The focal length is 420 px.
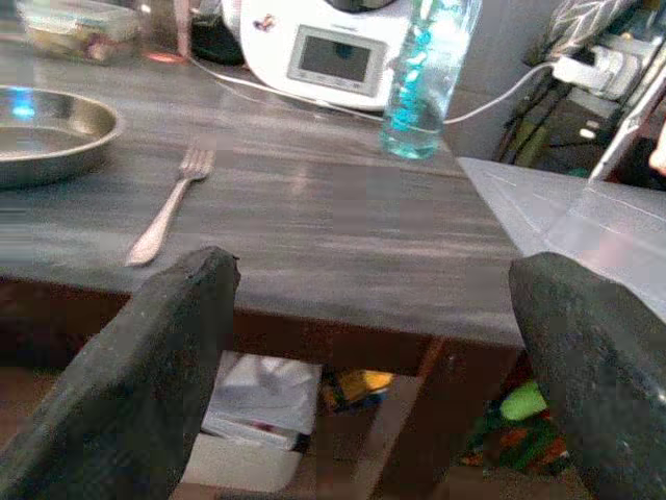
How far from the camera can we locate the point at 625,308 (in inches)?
2.74

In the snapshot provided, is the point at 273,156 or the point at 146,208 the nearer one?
the point at 146,208

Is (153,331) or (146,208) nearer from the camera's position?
(153,331)

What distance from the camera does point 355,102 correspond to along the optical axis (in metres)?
0.562

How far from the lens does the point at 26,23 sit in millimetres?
521

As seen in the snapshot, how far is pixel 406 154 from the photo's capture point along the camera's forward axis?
482 mm

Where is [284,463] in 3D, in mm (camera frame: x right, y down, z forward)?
(-86, 395, 756)

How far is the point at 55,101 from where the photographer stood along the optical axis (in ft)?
1.166

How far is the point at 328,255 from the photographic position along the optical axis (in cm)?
28.5

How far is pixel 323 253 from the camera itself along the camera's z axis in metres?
0.285

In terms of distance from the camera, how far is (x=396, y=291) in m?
0.266

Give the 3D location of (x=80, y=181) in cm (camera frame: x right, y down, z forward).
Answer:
(-18.3, -4.5, 30.5)

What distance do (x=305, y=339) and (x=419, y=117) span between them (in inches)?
11.53

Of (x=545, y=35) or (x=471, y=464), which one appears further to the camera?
(x=471, y=464)

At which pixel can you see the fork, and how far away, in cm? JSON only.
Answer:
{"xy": [170, 203], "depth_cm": 29.9}

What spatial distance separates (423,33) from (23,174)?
361 millimetres

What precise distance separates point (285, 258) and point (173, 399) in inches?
8.08

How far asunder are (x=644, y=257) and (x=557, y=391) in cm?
38.7
